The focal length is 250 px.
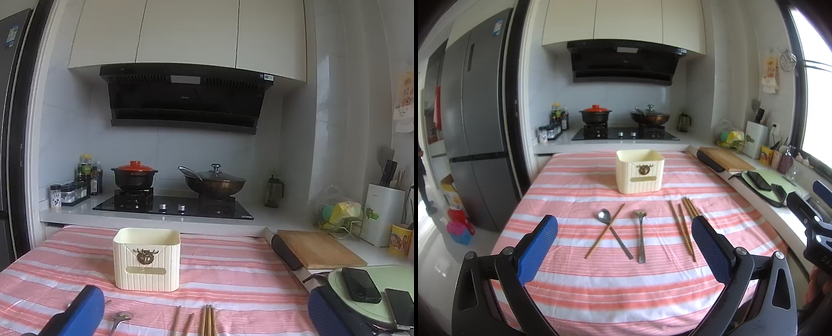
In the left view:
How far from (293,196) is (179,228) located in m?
0.667

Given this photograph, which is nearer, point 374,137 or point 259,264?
point 259,264

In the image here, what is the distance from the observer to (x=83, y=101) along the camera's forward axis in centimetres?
138.1

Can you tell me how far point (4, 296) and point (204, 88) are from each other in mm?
1305

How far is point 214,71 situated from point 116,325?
1.144m

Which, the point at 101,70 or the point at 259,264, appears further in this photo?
the point at 101,70

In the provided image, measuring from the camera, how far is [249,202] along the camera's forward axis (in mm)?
1519

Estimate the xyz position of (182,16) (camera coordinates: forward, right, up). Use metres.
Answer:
(1.143, -0.128, 0.824)

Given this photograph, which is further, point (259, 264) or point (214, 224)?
point (214, 224)

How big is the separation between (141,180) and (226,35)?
0.878 meters

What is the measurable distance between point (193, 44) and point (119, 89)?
0.483 metres

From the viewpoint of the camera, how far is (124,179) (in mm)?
1211

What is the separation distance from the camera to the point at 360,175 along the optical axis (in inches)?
38.07

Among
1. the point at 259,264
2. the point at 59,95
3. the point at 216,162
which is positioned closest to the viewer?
the point at 259,264

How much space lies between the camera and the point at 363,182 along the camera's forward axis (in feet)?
3.104

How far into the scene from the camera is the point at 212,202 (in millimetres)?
1238

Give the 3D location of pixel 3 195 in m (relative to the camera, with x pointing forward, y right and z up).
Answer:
(0.869, -0.961, -0.075)

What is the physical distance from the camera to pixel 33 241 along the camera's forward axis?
886 mm

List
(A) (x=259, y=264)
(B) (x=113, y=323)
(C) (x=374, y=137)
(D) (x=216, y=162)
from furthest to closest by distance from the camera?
(D) (x=216, y=162) > (C) (x=374, y=137) > (A) (x=259, y=264) > (B) (x=113, y=323)

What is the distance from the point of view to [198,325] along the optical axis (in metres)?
0.420

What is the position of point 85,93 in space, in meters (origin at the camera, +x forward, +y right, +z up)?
(1.404, -0.762, 0.504)

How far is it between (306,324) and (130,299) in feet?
1.339

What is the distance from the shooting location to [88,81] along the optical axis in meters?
1.409
